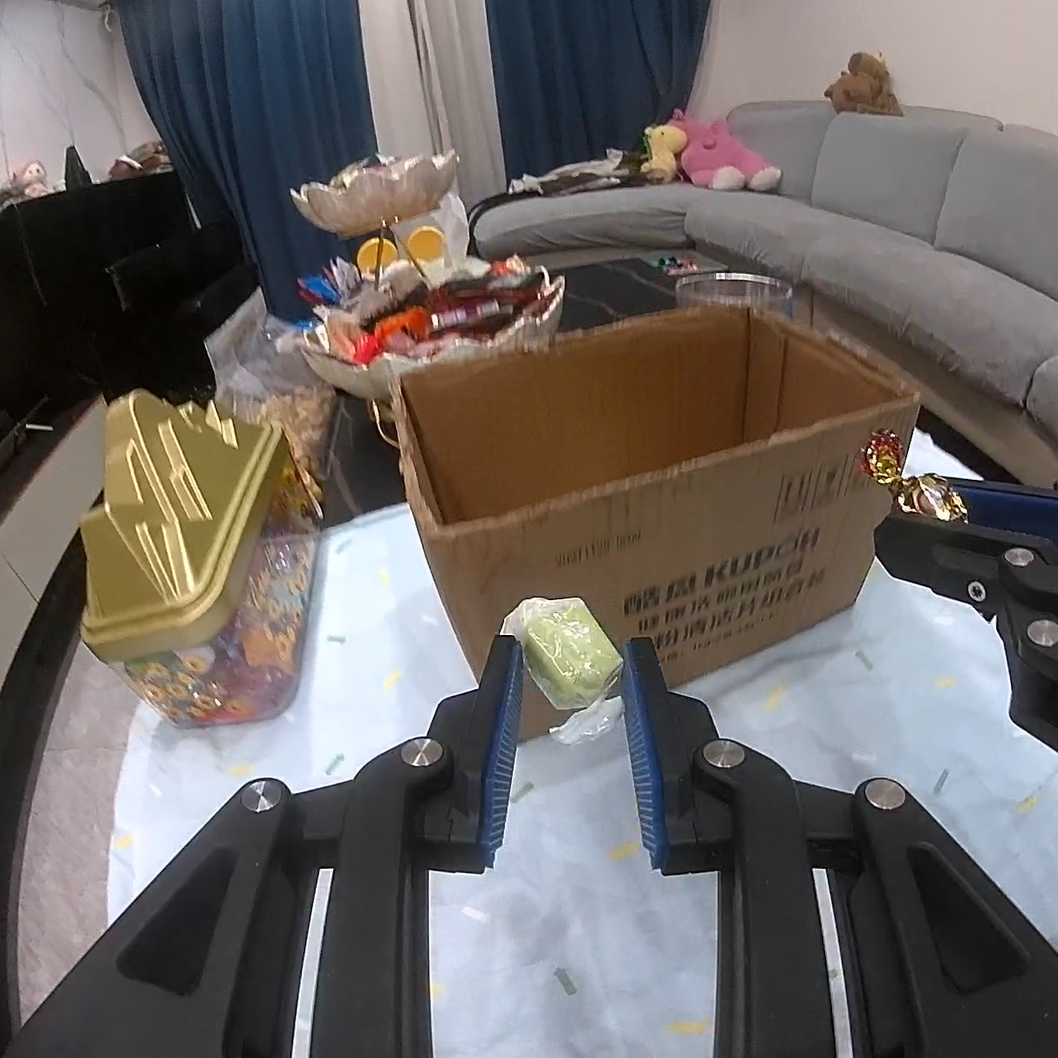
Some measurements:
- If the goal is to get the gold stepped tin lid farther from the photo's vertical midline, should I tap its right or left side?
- Right
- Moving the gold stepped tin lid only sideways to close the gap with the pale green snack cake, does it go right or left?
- Right
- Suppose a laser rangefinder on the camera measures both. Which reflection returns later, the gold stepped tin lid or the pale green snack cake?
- The gold stepped tin lid
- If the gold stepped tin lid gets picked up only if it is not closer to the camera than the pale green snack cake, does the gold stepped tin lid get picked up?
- Yes
